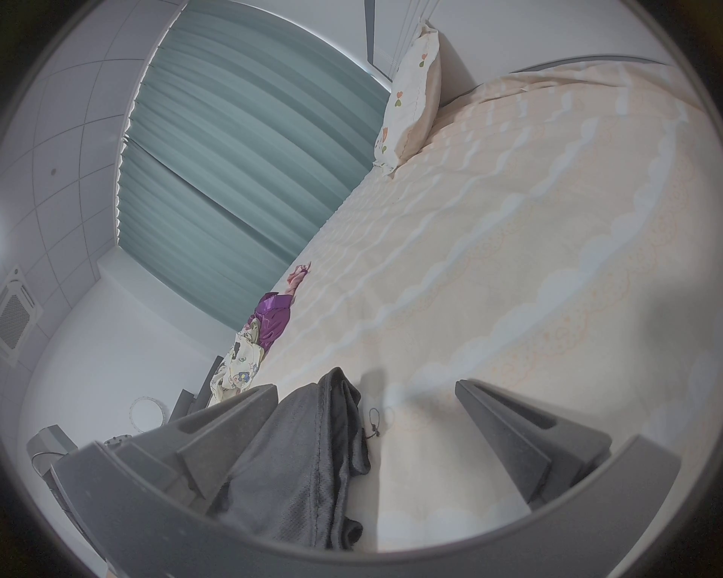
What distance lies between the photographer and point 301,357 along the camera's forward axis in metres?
0.270

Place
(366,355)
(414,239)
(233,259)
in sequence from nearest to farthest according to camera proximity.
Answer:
(366,355) < (414,239) < (233,259)

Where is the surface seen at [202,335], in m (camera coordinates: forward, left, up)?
(2.224, 2.213, -0.641)

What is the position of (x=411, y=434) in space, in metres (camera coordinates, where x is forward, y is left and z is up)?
(0.091, -0.028, -0.080)

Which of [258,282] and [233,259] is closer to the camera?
[233,259]

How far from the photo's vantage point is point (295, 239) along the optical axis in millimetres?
1703

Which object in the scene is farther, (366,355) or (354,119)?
(354,119)

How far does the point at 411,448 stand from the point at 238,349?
557 mm

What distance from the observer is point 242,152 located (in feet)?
3.941

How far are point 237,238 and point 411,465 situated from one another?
2112 mm

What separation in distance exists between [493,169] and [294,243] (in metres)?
1.769

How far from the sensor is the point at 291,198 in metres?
1.465

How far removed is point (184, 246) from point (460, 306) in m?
2.682

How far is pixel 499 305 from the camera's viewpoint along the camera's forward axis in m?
0.094

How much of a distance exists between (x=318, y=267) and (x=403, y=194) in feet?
0.970

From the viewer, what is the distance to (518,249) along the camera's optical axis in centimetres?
10.0

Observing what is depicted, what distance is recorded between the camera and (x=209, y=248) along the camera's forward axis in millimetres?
1751

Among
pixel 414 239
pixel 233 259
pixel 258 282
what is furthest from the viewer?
pixel 258 282

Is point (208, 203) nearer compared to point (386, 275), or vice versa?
point (386, 275)

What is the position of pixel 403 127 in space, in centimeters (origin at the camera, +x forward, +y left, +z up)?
(39.7, -10.6, 40.8)

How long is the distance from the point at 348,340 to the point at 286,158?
159.6cm

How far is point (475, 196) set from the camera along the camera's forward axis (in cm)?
16.0

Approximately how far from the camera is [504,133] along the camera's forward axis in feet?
0.551
